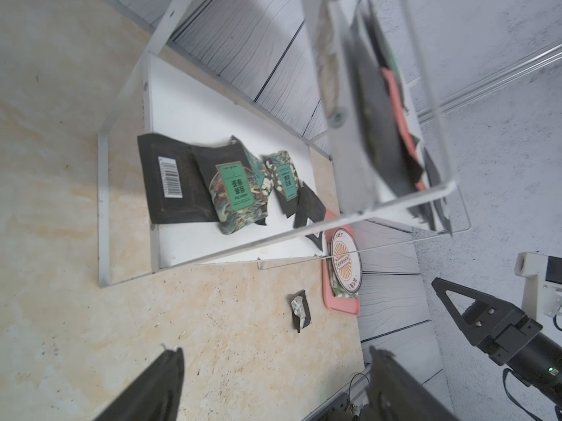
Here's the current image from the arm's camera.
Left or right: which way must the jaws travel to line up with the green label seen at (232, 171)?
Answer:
left
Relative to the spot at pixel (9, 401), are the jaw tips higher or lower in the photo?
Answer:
higher
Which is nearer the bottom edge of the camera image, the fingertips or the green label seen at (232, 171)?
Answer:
the fingertips
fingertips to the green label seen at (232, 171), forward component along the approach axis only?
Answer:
193 mm
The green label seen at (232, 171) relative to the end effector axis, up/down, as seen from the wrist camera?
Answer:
18 mm up
